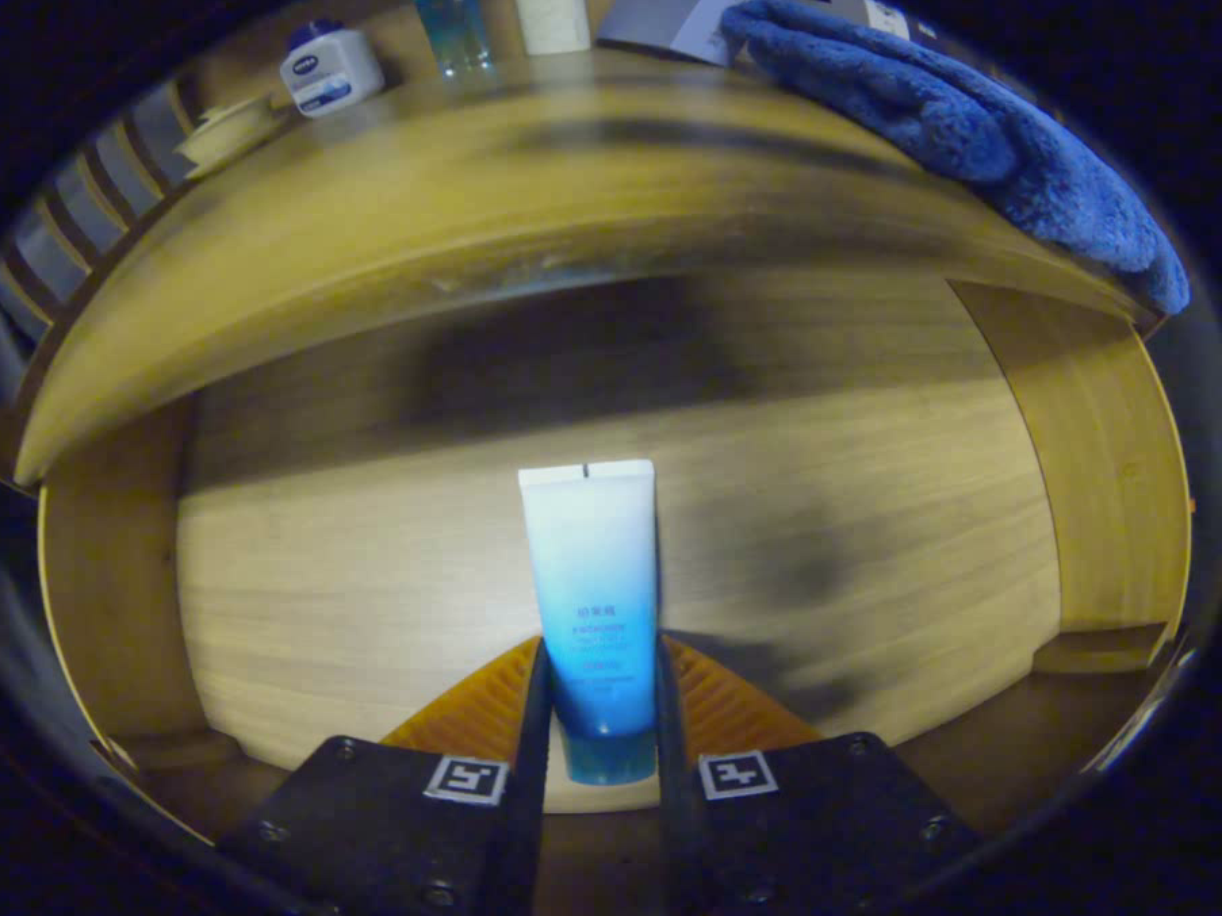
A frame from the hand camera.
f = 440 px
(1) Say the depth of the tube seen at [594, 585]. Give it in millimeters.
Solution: Maybe 128 millimeters.
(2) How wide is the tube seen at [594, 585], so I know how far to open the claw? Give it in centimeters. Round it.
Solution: 4 centimeters or so.
